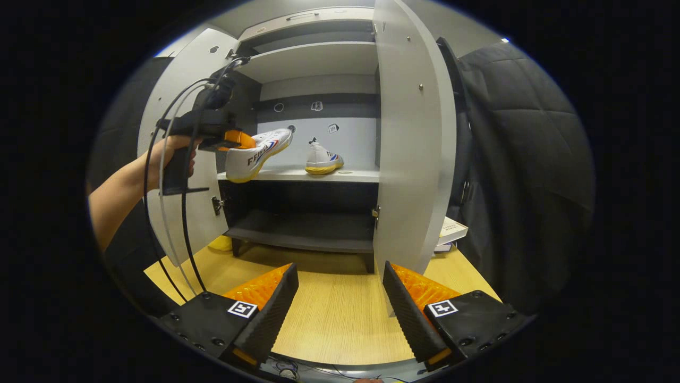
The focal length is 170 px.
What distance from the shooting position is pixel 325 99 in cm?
56.5

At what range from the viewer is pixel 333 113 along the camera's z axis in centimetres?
58.2

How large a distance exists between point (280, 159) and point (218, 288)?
1.896 ft

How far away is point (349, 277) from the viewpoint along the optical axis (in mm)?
435

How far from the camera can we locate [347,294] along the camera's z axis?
367 millimetres

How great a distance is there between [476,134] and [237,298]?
1.173 metres

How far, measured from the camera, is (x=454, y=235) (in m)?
0.542

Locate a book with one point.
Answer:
(448, 231)

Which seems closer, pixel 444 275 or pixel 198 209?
pixel 198 209

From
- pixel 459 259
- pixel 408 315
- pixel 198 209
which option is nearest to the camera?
pixel 408 315

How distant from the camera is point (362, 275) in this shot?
0.442 metres

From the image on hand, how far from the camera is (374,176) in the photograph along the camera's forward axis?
1.242 ft

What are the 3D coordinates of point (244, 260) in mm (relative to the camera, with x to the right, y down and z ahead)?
(-325, 248, 464)

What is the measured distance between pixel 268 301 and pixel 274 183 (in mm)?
631

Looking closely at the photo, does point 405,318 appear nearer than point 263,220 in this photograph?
Yes

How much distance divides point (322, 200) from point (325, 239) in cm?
24.9

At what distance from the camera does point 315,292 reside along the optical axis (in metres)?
0.373

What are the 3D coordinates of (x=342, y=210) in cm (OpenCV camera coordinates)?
(0.6, 6.5, 65.7)
